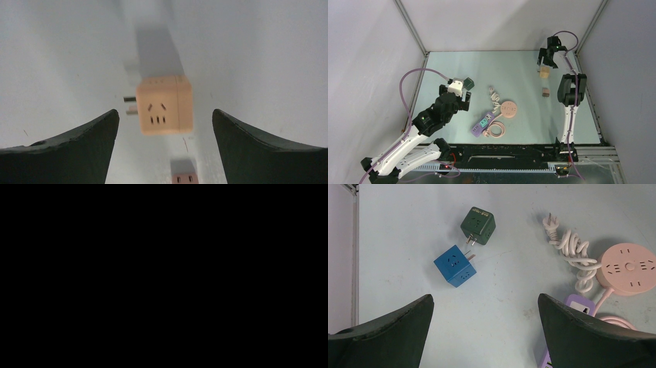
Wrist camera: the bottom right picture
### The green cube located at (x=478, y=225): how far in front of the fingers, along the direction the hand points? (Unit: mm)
240 mm

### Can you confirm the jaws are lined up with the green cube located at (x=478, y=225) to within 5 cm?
no

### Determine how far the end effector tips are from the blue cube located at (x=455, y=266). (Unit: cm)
22 cm

